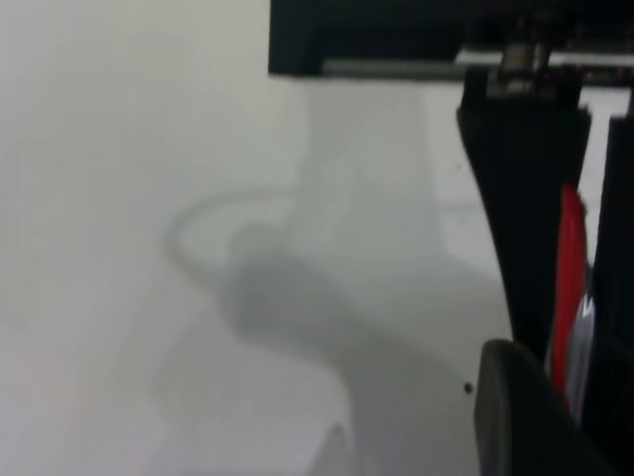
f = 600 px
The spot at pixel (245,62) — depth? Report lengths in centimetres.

33.0 cm

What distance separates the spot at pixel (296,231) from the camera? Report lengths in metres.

0.288 m

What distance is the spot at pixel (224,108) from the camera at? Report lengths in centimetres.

31.6 cm

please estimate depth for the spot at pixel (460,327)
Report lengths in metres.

0.275 m

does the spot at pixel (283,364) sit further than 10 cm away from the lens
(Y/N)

Y

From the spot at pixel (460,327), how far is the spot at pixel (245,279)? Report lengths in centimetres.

10.0 cm

